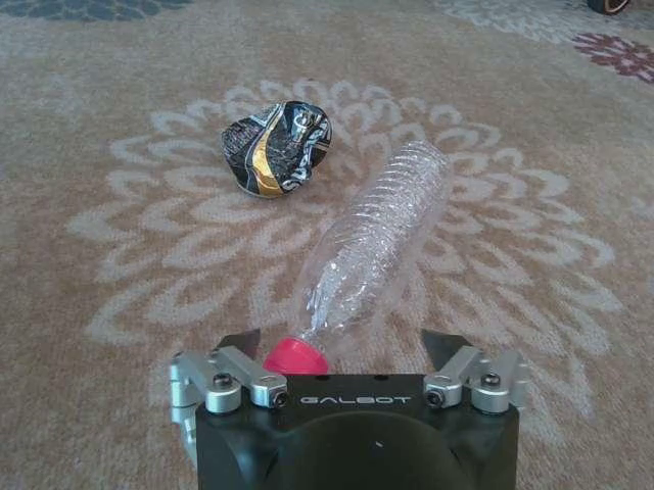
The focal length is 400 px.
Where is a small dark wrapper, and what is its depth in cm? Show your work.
Location: (273, 148)
Endpoints: (232, 170), (330, 127)
Size in the image = √((330 - 232)² + (170 - 127)²) = 107 px
Physical size ≈ 9.0 cm
Depth = focal length · physical size / size in the image = 400 · 9.0 / 107 = 33.6 cm
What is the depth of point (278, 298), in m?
0.274
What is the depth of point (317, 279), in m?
0.230
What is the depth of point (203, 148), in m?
0.373
